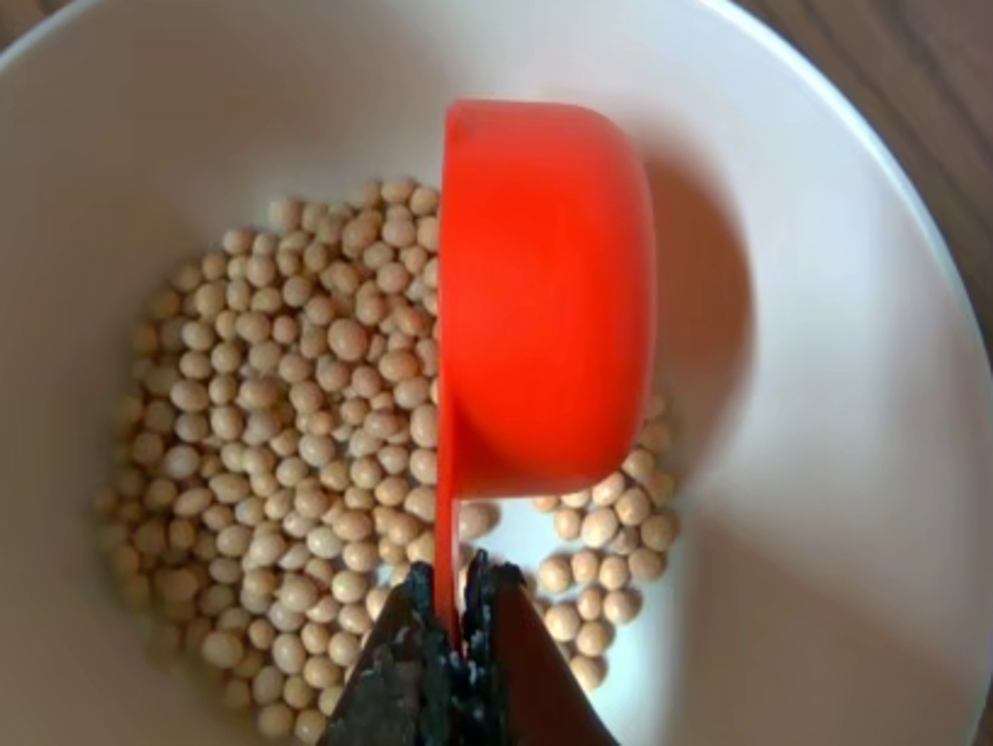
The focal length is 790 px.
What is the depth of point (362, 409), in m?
0.17
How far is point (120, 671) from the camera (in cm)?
14.9
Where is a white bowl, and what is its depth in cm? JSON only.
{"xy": [251, 76], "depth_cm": 14.6}
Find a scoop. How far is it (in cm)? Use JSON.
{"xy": [547, 309], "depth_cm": 9.9}
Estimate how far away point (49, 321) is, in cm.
14.8
